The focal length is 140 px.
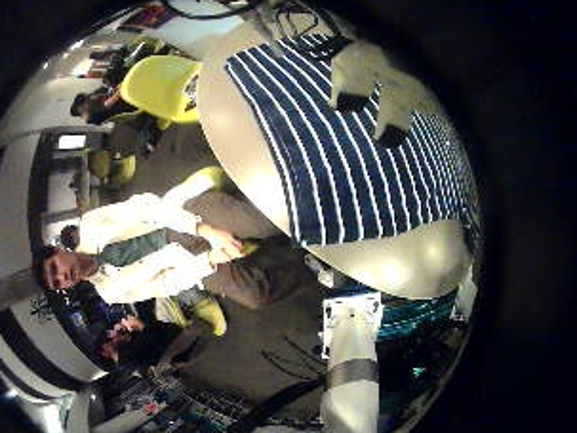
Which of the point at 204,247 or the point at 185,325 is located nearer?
the point at 204,247

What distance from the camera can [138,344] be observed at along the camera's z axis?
1.009ft

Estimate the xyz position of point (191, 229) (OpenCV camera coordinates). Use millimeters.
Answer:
(-361, 40, 454)

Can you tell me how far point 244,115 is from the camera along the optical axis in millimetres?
223

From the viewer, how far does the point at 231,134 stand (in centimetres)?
23.2

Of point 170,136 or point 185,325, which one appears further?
point 170,136

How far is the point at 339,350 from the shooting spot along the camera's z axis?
0.19 metres

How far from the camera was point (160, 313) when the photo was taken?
0.65m

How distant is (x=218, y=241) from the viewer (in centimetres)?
47.1

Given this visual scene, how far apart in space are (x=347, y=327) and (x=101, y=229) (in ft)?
2.61

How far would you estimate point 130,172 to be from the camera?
4.217 ft

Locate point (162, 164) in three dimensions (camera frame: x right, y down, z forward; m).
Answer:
(-1.322, -0.681, 1.176)

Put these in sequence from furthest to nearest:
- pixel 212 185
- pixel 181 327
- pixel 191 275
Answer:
pixel 181 327, pixel 212 185, pixel 191 275

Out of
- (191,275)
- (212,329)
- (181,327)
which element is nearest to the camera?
(191,275)

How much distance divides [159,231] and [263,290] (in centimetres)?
51.3

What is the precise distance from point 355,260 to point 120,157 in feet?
11.44

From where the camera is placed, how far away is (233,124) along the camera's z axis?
0.23 metres

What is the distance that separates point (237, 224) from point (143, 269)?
0.44m

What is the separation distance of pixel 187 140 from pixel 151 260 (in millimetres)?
1253

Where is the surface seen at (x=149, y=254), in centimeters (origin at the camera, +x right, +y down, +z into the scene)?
(-55.6, 13.8, 37.9)

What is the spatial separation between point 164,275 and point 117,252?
0.23 metres

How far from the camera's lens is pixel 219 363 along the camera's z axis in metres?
1.23

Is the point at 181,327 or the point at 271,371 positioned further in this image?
the point at 271,371
